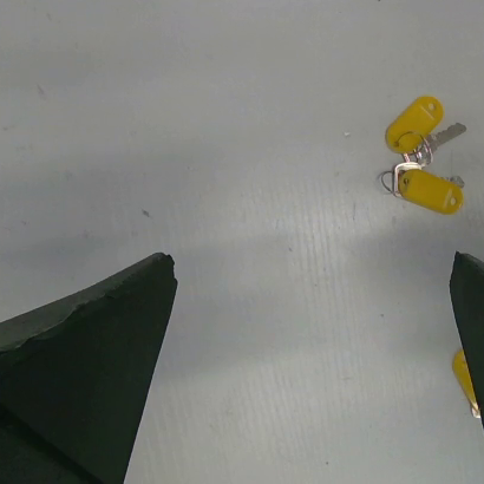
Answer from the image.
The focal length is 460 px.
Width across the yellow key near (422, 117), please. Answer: Roughly 2.3 cm.
